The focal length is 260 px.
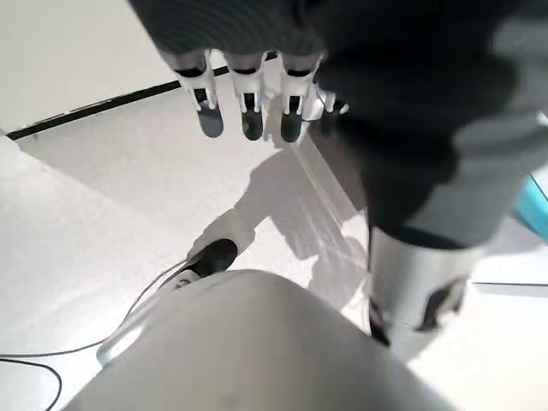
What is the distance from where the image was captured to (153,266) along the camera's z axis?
1.835ft

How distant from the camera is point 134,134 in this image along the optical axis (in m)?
0.609

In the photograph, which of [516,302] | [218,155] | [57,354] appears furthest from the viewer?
[218,155]

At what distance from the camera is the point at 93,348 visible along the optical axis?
493 mm

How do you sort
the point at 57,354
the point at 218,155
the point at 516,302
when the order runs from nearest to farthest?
1. the point at 516,302
2. the point at 57,354
3. the point at 218,155

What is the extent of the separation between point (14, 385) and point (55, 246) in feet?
0.795

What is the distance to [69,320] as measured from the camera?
1.606ft

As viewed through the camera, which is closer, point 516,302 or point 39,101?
point 516,302

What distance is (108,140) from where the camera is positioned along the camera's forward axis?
23.10 inches

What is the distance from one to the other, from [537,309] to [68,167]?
2.633ft

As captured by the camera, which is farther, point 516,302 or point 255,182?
point 255,182

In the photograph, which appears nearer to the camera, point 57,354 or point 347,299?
point 57,354

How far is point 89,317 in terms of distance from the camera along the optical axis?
0.500 metres

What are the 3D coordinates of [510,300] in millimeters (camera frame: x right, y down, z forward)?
(315, 96, 348)

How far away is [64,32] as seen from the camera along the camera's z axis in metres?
0.582

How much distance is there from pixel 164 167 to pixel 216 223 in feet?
0.584

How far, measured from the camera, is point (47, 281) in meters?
0.491

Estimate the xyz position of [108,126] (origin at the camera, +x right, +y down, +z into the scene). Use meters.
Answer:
(-0.360, -0.224, 0.590)

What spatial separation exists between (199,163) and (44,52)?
384 millimetres

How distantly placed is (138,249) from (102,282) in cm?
8.9

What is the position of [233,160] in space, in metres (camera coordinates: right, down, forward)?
(-0.095, -0.172, 0.676)

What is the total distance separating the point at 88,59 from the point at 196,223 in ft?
1.429

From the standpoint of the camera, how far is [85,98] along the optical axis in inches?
22.86
